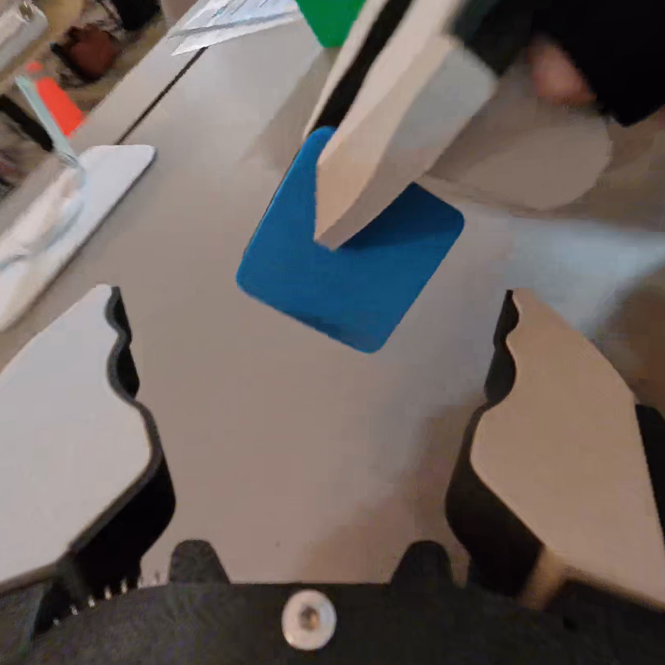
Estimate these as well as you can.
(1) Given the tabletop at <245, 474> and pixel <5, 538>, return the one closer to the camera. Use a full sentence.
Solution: Of the tabletop at <245, 474> and pixel <5, 538>, the shallower in depth is pixel <5, 538>.
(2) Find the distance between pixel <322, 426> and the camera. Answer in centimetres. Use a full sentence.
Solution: Measured from the camera, pixel <322, 426> is 19.5 cm away.
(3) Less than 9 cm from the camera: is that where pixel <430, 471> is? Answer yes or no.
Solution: no
